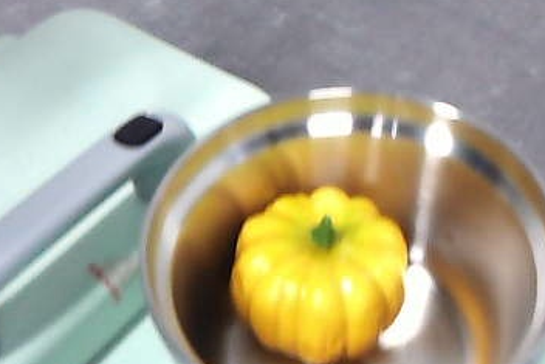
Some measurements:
**Give me the width of the pumpkin, please. Answer in centimetres.**
7.3 centimeters

